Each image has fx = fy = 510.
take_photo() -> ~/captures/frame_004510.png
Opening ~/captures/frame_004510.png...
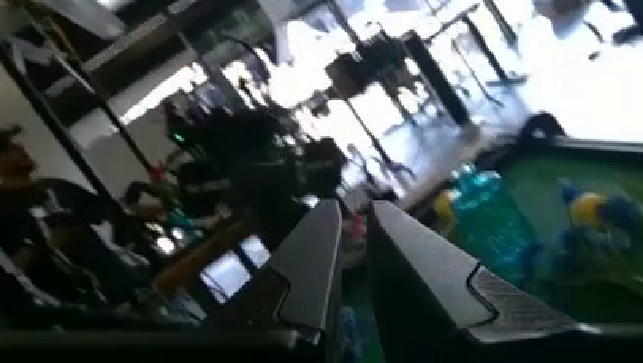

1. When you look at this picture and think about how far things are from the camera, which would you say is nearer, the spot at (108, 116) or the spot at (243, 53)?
spot at (108, 116)
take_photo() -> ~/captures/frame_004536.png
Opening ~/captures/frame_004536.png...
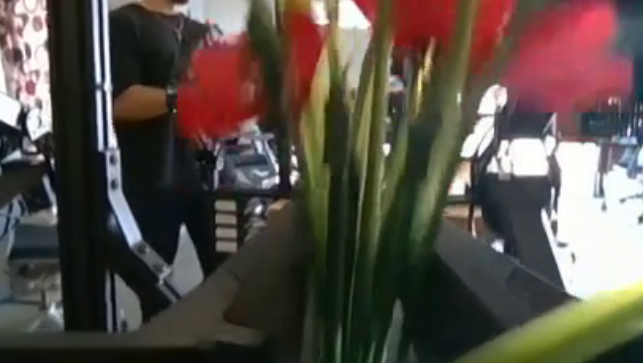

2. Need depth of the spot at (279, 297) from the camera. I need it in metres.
0.07
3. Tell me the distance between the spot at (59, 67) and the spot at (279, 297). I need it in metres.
0.38
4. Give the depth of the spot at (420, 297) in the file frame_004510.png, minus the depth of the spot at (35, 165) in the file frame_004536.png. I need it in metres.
-0.62
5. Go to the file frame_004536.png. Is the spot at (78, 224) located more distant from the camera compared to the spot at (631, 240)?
no
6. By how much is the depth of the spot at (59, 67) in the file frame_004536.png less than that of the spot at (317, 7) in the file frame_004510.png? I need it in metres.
3.64
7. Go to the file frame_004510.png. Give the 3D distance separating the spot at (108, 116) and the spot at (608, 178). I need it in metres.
2.51
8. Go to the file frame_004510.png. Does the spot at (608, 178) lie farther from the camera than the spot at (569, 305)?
yes
